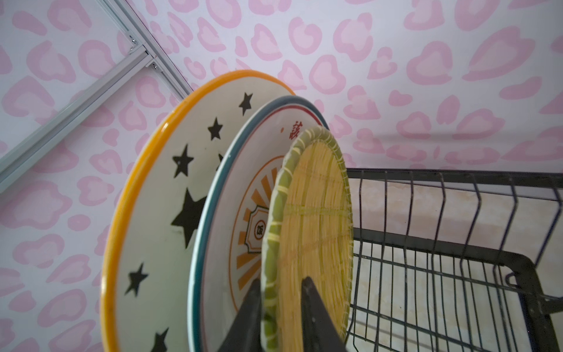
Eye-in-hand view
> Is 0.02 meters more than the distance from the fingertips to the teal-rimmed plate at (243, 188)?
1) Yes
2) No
2
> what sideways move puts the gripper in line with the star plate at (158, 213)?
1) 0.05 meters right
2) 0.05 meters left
2
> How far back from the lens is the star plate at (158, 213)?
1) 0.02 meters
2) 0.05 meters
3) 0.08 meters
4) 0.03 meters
3
